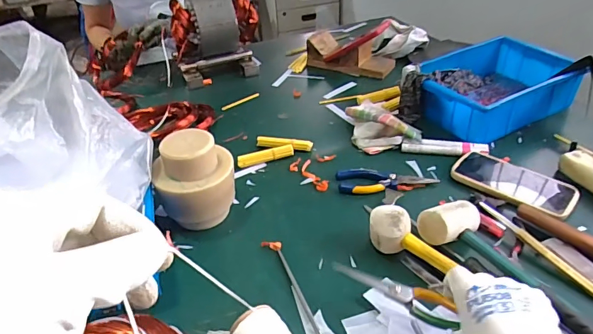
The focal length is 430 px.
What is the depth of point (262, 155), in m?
0.735
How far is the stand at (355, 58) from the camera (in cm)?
103.2
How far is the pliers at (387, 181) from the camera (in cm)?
67.3
